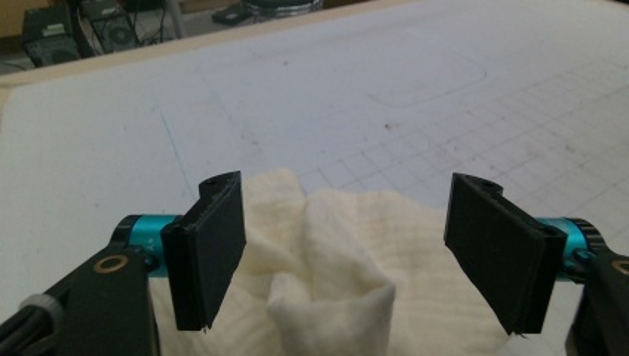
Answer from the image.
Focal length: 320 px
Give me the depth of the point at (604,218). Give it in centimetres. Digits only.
21.0

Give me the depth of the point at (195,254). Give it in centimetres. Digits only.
7.0

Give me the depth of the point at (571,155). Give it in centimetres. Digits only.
25.4

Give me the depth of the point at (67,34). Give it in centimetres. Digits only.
117.1

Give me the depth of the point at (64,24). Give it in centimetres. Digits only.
120.7

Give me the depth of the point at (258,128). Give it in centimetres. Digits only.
28.1

